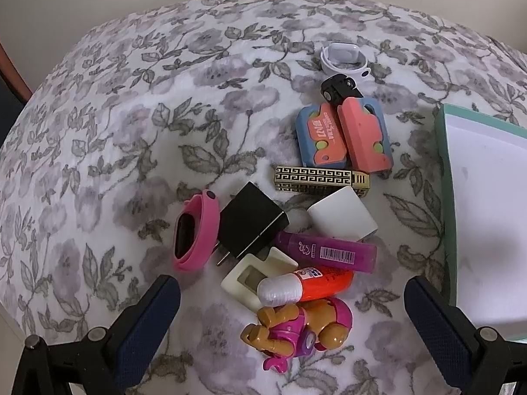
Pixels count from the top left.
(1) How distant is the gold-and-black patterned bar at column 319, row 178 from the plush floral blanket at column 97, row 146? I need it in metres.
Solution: ~0.293 m
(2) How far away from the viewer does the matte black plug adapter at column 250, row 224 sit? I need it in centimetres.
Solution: 19.9 cm.
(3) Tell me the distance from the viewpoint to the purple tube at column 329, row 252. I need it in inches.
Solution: Close to 7.1 in.
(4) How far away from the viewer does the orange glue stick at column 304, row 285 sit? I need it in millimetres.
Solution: It's roughly 162 mm from the lens.
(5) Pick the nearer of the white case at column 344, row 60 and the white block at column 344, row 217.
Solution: The white block sits closer.
